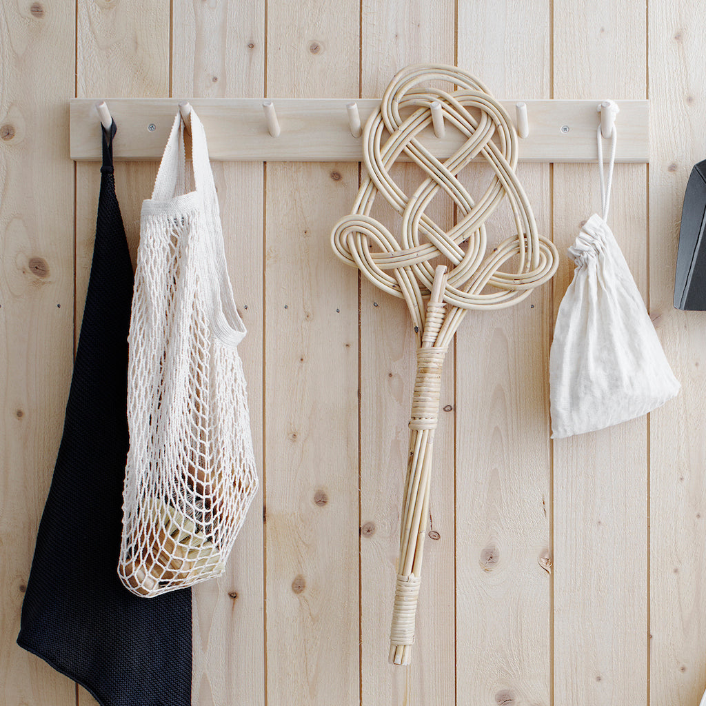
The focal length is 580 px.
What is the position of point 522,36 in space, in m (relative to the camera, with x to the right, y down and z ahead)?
(0.25, -0.47, 0.85)

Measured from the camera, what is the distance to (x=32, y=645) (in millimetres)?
769

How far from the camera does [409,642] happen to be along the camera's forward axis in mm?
755

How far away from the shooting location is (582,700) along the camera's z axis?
85cm

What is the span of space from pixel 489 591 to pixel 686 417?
0.39 m

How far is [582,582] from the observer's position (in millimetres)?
855

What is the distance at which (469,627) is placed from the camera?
33.5 inches

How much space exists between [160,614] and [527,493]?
1.78ft

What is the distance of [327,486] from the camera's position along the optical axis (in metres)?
0.85

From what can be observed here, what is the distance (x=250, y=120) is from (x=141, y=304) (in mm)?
310

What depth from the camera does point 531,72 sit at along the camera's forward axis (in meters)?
0.85

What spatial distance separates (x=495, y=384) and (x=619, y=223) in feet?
1.00

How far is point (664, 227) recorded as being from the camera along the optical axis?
2.84 ft

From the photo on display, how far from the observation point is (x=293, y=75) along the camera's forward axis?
853 mm

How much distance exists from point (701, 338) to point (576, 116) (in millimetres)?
377

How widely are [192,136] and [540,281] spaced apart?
51 centimetres

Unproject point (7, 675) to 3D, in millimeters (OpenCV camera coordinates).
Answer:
(-508, 473, 850)

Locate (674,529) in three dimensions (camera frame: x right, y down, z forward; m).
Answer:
(0.48, 0.26, 0.86)
